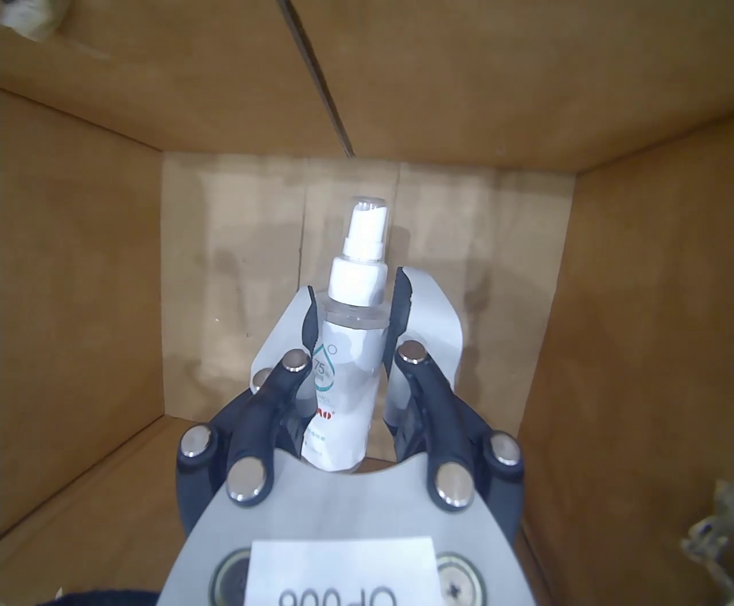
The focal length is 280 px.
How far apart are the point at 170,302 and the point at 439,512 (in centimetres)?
24.1

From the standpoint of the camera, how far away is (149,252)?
20.9 centimetres

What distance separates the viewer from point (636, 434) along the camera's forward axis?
0.094m

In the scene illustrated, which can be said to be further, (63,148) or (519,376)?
(519,376)

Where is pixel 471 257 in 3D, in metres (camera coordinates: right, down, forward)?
(0.078, -0.024, 0.180)

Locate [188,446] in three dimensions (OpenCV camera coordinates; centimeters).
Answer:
(-4.1, 3.8, 6.8)

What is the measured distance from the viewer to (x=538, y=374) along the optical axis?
17.3 cm

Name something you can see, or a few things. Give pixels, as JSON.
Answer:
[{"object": "small clear spray bottle", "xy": [350, 367]}, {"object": "crumpled scrap", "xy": [705, 534]}]

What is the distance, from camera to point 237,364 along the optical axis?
221 mm

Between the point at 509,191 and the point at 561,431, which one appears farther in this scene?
the point at 509,191

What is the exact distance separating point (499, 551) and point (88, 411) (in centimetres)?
24.2

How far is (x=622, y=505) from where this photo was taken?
0.302 ft

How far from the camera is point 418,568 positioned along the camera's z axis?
44mm

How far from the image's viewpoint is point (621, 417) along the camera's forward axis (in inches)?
4.07

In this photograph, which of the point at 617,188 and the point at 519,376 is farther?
the point at 519,376

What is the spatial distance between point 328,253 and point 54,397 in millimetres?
187

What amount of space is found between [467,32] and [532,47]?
0.024 metres

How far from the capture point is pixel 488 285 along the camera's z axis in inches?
7.10
